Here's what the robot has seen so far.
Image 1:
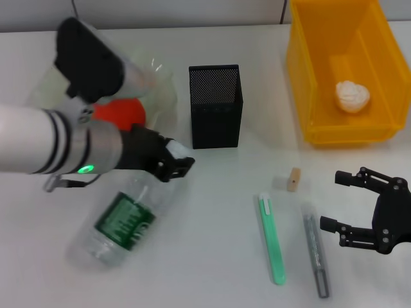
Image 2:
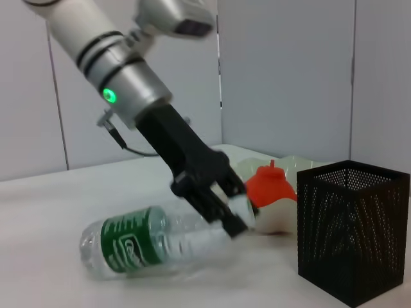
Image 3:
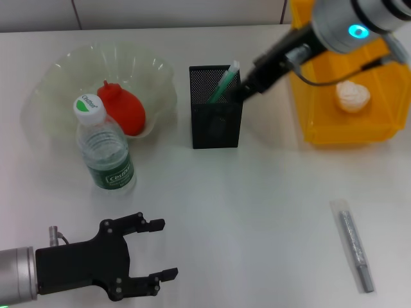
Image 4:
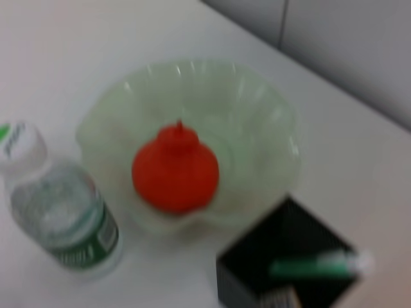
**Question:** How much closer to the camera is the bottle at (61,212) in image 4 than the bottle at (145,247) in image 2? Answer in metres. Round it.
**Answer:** 0.09m

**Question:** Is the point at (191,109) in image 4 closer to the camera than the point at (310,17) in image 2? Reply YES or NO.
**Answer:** YES

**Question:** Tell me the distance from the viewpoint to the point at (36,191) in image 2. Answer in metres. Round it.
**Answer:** roughly 0.74m

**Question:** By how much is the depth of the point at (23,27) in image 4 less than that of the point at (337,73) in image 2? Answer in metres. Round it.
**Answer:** 0.12m

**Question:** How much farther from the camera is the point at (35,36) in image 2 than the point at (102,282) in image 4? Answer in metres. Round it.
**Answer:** 0.45m

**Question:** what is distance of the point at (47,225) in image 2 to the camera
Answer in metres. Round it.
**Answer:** roughly 0.57m

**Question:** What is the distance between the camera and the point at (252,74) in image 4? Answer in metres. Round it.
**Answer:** roughly 0.43m

